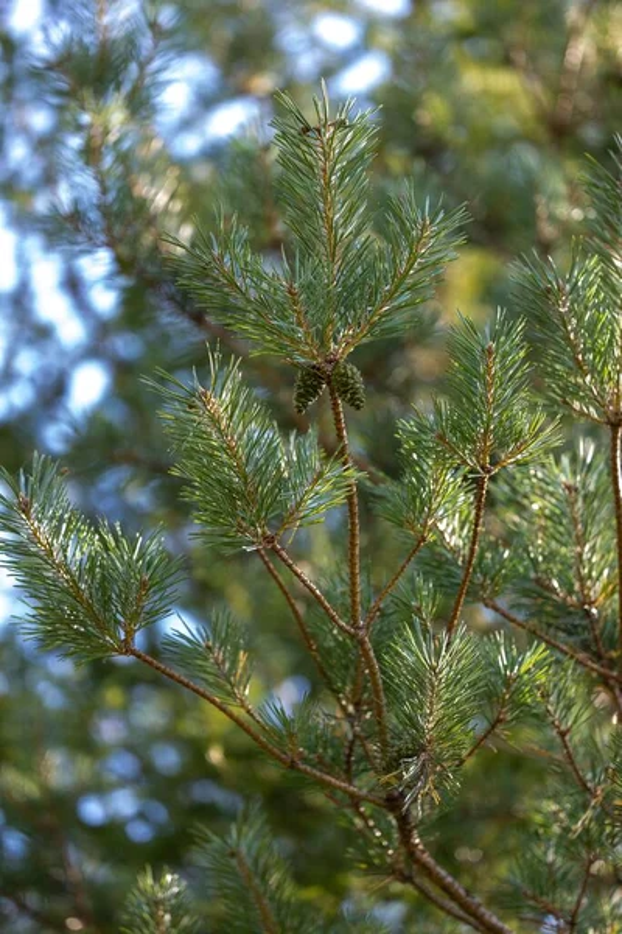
[request] Estimate the distance between the camera and the pair of pine cones near <339, 383>. No need to be exact. Reply in plain English.
[reply] I'd say 1.4 m.
[request] I'd like to know the distance between the pair of pine cones near <339, 383> and point <492, 688>. No need to be exact. Reply in plain English.
[reply] Estimated: 0.3 m.
[request] Is point <552, 540> nearer to the point the photo was taken from than point <350, 285>? Answer yes or no.
[reply] No.
